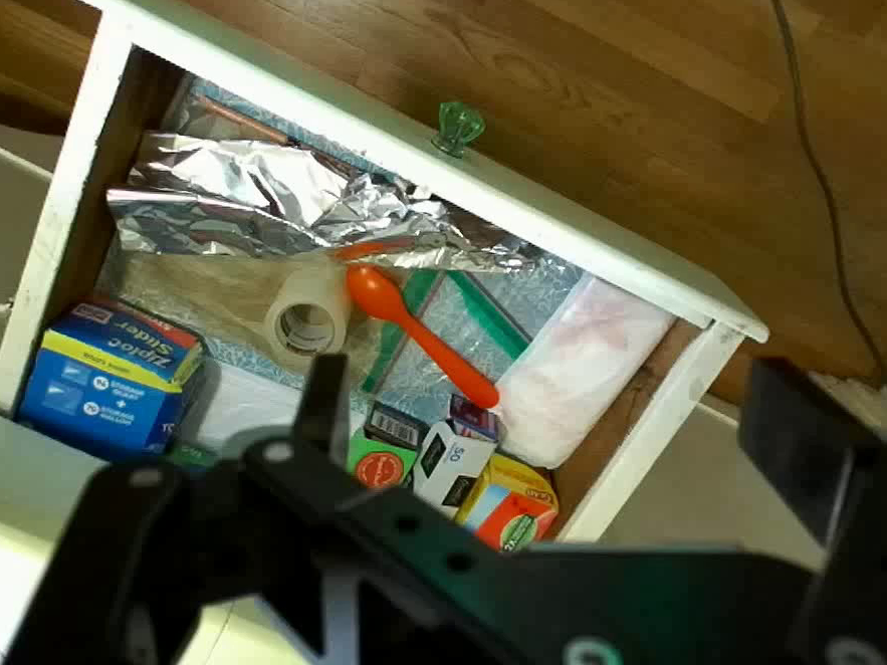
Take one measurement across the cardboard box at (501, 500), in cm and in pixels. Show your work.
Real span ≈ 6.4 cm
Edge pixels: (476, 484), (546, 529)
Span in pixels = √((546 − 476)² + (529 − 484)²) = 83 px
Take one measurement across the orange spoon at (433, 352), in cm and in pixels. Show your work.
Real span ≈ 15.5 cm
Edge pixels: (349, 267), (489, 408)
Span in pixels = √((489 − 349)² + (408 − 267)²) = 199 px
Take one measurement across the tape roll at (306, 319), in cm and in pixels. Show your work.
Real span ≈ 6.1 cm
Edge pixels: (264, 324), (350, 309)
Span in pixels = √((350 − 264)² + (324 − 309)²) = 87 px
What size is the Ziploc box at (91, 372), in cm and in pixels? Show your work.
Real span ≈ 10.8 cm
Edge pixels: (38, 350), (184, 411)
Span in pixels = √((184 − 38)² + (411 − 350)²) = 158 px
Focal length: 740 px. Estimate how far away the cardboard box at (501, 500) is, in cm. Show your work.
Depth = focal length × real span ÷ span in pixels = 740 × 6.4 ÷ 83 = 57.1 cm
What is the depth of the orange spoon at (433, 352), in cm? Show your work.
Depth = focal length × real span ÷ span in pixels = 740 × 15.5 ÷ 199 = 57.6 cm
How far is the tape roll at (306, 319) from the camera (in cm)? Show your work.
Depth = focal length × real span ÷ span in pixels = 740 × 6.1 ÷ 87 = 51.9 cm
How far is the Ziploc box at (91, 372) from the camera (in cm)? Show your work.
Depth = focal length × real span ÷ span in pixels = 740 × 10.8 ÷ 158 = 50.6 cm
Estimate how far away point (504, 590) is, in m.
0.078
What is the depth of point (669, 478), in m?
1.073
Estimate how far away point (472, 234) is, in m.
0.493
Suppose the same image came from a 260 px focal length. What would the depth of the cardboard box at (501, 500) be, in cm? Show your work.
Depth = focal length × real span ÷ span in pixels = 260 × 6.4 ÷ 83 = 20.0 cm
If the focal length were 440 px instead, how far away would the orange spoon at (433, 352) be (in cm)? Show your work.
Depth = focal length × real span ÷ span in pixels = 440 × 15.5 ÷ 199 = 34.3 cm
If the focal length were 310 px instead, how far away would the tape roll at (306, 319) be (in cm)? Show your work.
Depth = focal length × real span ÷ span in pixels = 310 × 6.1 ÷ 87 = 21.7 cm
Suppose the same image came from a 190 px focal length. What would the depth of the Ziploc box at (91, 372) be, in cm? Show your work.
Depth = focal length × real span ÷ span in pixels = 190 × 10.8 ÷ 158 = 13.0 cm
